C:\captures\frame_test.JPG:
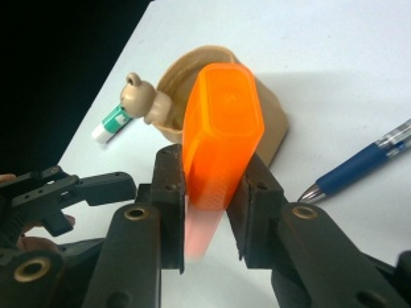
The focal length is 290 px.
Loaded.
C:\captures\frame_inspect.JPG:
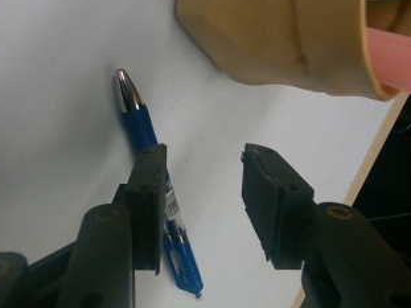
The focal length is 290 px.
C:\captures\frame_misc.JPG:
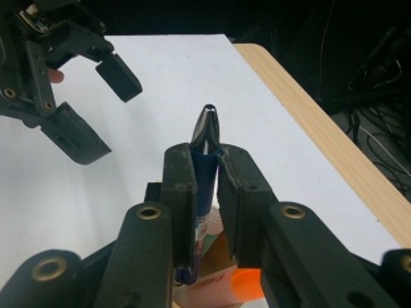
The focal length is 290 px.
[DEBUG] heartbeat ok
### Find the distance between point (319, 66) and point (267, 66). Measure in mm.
978 mm.

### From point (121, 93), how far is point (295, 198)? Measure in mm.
218 mm.

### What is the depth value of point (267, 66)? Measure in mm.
549 mm.

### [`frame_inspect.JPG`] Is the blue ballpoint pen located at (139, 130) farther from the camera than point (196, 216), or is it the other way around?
Point (196, 216).

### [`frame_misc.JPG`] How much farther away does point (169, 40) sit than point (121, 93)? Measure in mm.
227 mm.

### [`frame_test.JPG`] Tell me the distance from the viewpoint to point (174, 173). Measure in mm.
85 mm.

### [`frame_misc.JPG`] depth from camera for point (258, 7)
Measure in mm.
1418 mm.

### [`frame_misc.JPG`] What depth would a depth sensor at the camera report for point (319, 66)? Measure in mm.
1399 mm.

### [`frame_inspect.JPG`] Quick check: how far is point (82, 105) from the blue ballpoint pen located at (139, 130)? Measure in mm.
24 mm.

